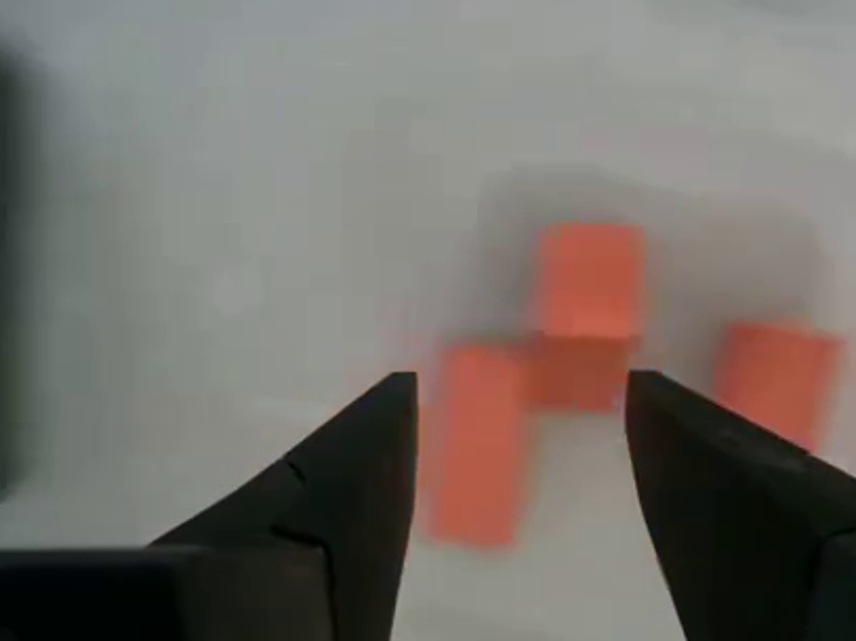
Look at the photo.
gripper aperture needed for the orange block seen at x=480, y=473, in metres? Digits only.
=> 0.030
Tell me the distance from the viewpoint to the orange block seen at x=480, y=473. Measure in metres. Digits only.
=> 0.211
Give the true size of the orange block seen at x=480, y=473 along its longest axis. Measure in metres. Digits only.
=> 0.063
